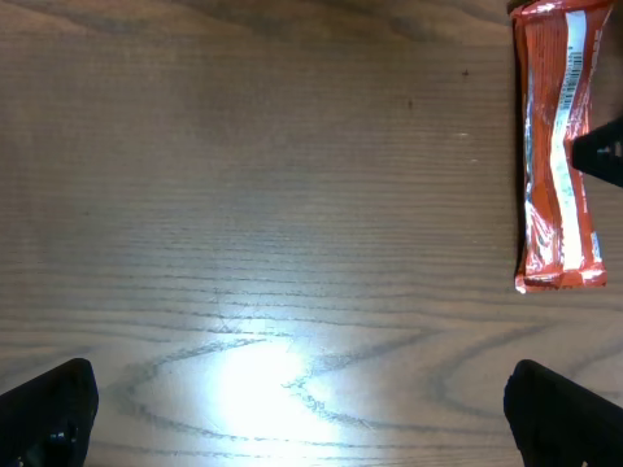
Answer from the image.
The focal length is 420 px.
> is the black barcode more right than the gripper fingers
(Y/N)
Y
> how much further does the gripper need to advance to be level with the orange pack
209 millimetres
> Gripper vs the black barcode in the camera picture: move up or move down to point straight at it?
Up
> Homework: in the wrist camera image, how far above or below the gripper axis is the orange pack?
Up by 75 millimetres
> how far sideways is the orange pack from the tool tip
Right by 156 millimetres
